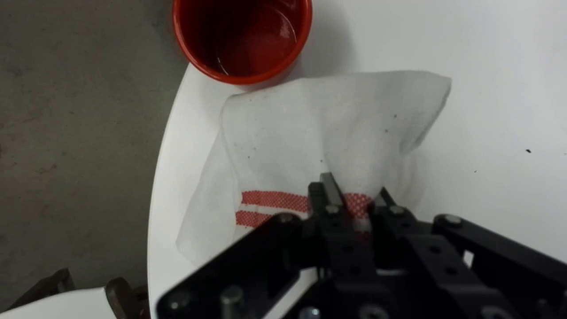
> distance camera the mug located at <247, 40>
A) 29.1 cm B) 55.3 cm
A)
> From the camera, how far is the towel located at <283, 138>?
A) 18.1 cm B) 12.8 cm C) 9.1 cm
A)
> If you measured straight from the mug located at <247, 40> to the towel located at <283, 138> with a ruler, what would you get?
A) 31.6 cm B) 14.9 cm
B)
